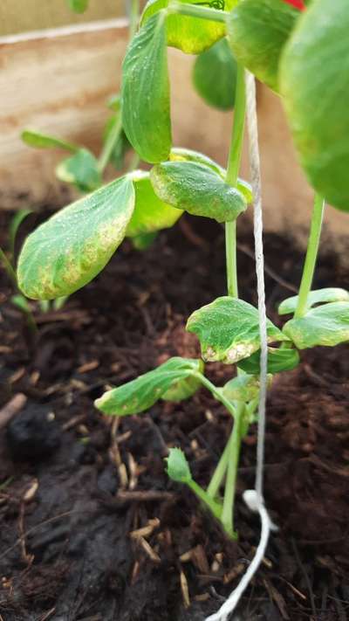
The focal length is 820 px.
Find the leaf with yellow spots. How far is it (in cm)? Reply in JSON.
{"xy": [76, 242], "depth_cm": 22.1}
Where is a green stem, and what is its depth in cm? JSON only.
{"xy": [234, 178], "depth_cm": 22.7}
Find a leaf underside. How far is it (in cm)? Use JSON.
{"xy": [147, 92], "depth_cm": 20.3}
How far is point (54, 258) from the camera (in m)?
0.222
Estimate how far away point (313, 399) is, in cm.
30.0
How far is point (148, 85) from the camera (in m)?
0.202
